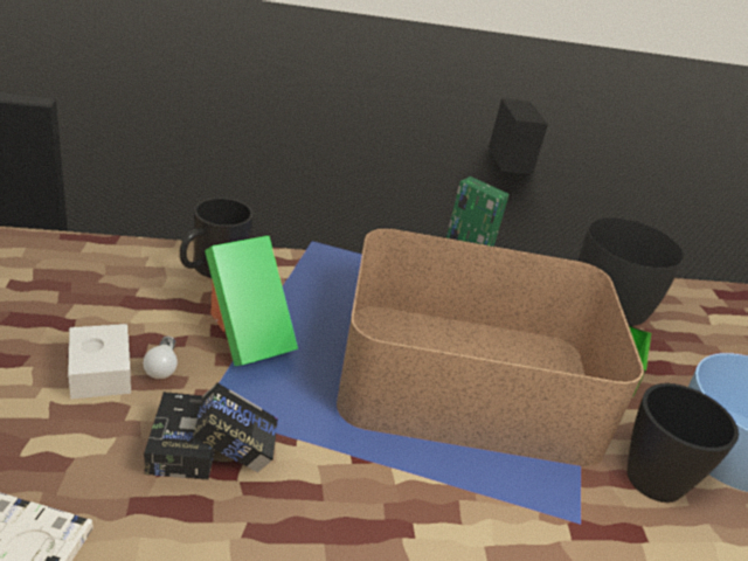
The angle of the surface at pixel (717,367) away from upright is 2 degrees.
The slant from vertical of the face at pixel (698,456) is 4 degrees.
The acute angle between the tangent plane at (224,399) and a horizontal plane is 33 degrees.
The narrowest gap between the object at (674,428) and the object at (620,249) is 23.6 centimeters.
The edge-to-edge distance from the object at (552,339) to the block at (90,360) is 22.8 centimeters.
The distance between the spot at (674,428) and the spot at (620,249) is 38.4 centimeters.
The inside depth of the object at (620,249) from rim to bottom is 10.5 centimeters.
